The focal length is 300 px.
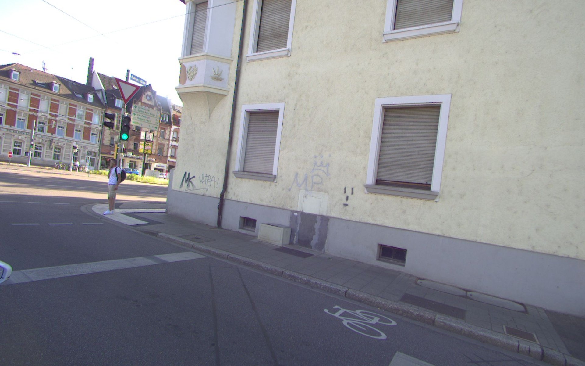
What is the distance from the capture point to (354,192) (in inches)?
275

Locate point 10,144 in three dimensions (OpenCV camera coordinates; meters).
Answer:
(-41.61, -6.61, 44.13)

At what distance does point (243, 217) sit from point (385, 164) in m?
4.16

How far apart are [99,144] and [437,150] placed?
61.7m

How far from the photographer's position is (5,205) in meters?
8.71

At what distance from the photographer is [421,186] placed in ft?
21.1

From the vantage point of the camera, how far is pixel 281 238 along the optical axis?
738 centimetres

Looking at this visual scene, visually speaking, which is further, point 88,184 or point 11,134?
point 11,134

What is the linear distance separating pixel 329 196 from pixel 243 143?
319cm

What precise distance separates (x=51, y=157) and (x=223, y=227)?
2144 inches

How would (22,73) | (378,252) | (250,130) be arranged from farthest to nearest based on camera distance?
1. (22,73)
2. (250,130)
3. (378,252)

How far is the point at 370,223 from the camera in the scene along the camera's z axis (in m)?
6.74

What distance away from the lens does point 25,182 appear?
51.4ft

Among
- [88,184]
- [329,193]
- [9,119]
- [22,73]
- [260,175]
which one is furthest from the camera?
[22,73]

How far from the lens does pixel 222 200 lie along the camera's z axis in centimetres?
890

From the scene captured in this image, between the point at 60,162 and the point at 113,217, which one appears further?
the point at 60,162

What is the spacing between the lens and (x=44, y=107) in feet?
155

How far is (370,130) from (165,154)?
2613 inches

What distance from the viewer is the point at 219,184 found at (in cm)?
923

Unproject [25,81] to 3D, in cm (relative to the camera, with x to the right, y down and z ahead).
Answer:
(-4093, -1607, 4581)

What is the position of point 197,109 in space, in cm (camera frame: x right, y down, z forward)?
(-311, -255, 975)

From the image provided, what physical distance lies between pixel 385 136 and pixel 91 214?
8873 mm
